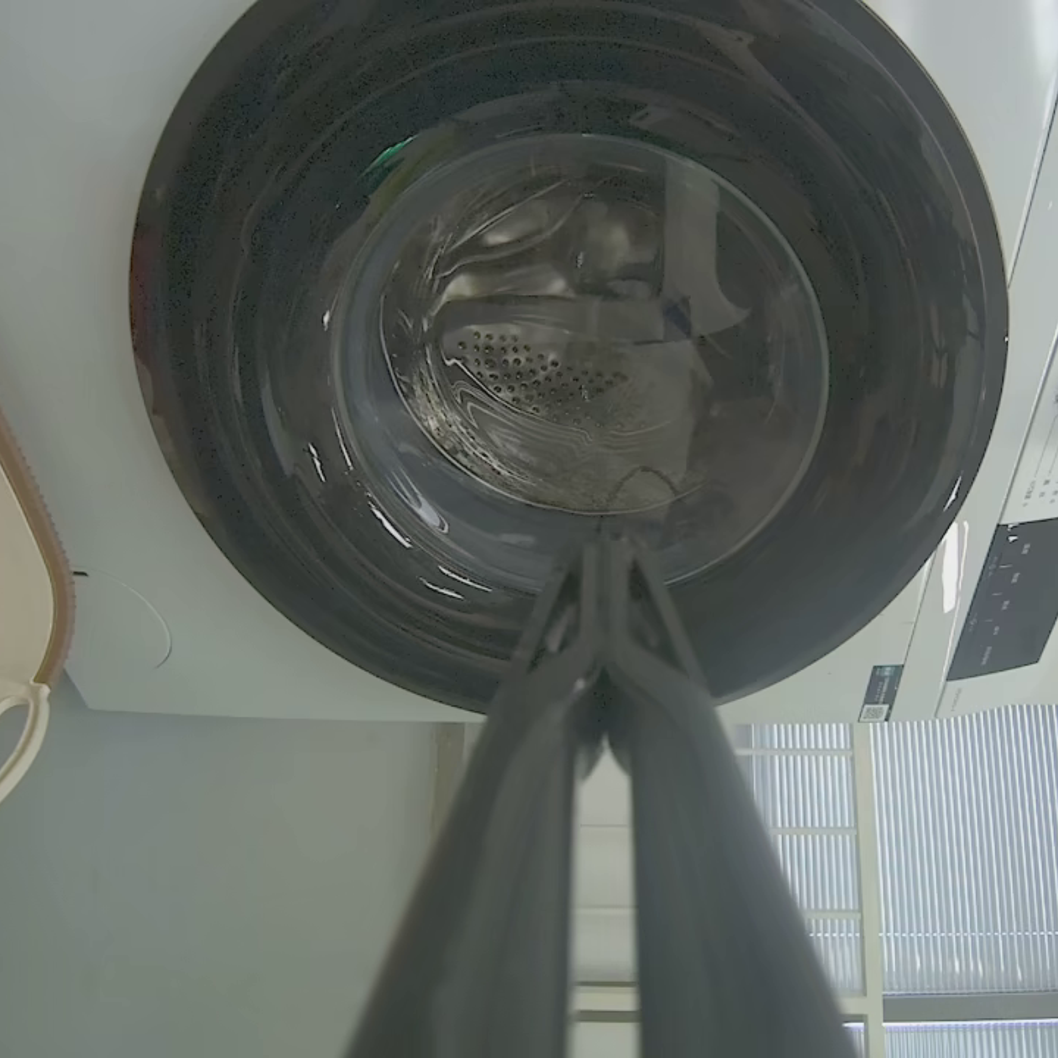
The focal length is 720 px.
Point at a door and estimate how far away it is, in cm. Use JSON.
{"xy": [257, 485], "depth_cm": 44.8}
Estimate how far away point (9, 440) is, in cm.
41.5
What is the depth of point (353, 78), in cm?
33.7
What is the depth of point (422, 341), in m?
0.478
